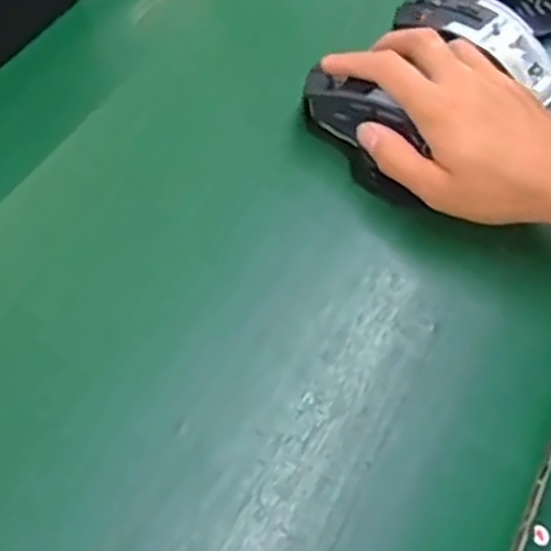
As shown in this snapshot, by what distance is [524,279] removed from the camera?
0.435 meters

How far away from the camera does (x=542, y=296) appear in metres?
0.429

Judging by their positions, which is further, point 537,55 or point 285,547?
point 537,55

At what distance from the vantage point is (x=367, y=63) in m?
0.419

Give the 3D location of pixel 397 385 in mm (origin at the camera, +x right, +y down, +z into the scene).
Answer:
(61, 55, 382)

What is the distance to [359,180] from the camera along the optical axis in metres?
0.449

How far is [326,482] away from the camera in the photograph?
0.353 metres

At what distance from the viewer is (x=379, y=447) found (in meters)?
0.367

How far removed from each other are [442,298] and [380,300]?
38 mm

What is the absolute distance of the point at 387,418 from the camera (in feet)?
1.228

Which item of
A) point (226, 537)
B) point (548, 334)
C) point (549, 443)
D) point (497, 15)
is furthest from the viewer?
point (497, 15)

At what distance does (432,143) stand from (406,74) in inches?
1.64

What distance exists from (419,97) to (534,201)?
82 millimetres

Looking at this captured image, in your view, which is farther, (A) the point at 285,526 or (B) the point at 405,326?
(B) the point at 405,326

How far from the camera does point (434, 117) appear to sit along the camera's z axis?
0.397m

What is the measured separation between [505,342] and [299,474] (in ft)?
0.458

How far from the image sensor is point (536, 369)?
40.5 centimetres

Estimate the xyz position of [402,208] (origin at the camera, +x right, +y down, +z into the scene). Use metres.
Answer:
(0.075, -0.040, 0.446)

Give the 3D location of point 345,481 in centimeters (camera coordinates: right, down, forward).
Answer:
(3.2, 9.5, 35.5)

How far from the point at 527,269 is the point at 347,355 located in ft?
0.417

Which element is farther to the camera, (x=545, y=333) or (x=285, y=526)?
(x=545, y=333)

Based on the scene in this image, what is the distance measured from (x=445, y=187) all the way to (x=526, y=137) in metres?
0.048

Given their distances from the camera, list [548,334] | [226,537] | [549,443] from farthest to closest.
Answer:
[548,334], [549,443], [226,537]
